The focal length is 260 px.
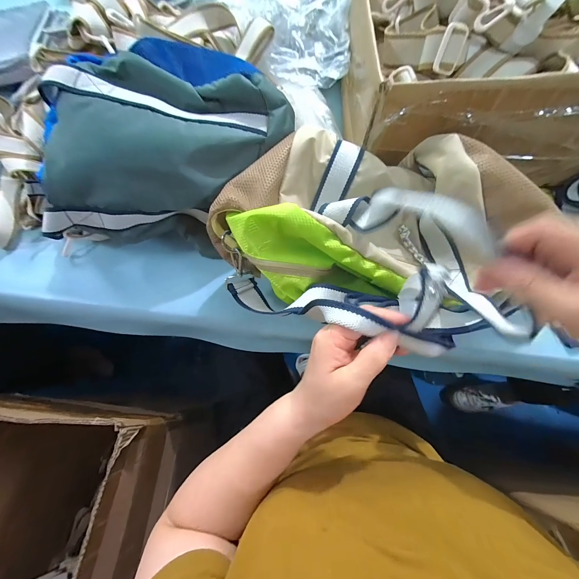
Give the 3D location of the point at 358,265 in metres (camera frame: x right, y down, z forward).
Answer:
(0.081, -0.029, 0.308)

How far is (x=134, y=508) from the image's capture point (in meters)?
0.421

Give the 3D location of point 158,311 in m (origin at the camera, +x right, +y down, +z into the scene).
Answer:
(-0.208, 0.034, 0.416)

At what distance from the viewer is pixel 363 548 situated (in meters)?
0.191

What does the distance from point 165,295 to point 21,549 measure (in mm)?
767

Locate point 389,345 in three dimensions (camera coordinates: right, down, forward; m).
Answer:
(0.080, 0.045, 0.210)

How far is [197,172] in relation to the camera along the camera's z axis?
349 mm

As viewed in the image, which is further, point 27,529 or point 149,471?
point 27,529

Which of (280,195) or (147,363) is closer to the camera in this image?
(280,195)

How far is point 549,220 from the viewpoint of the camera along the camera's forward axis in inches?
6.96

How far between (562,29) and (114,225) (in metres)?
0.623

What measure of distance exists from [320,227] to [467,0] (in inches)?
13.19

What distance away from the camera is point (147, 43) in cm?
35.0

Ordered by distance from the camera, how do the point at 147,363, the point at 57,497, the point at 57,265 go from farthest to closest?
the point at 147,363, the point at 57,497, the point at 57,265

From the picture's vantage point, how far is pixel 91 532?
0.335 m

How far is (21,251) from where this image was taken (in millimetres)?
458

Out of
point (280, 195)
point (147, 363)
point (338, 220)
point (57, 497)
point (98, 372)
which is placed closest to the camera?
point (338, 220)

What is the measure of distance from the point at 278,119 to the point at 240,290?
239 millimetres

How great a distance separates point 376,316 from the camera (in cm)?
20.9

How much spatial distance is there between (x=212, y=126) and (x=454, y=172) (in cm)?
30.5

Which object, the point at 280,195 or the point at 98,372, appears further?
the point at 98,372

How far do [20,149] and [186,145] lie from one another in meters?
0.370

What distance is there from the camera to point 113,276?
1.442 feet
